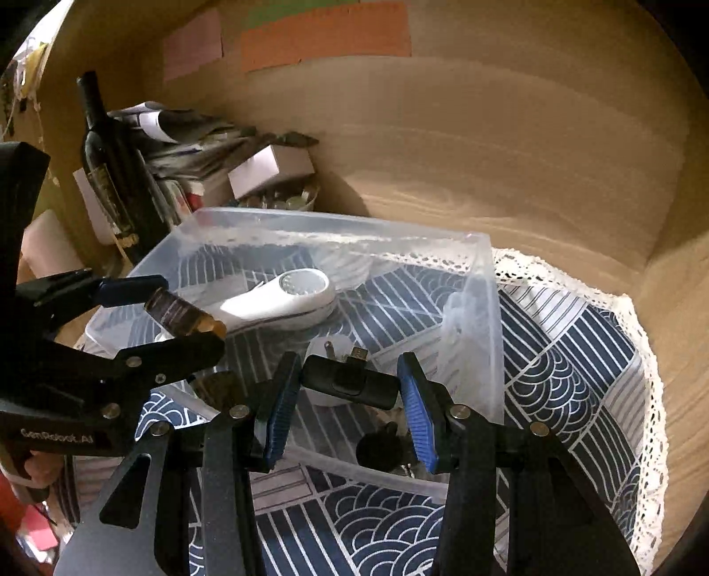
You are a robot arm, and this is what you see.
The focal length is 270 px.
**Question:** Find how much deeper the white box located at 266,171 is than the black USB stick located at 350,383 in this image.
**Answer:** 0.141 metres

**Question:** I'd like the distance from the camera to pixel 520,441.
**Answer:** 0.063 metres

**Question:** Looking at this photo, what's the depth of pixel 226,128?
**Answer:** 0.289 metres

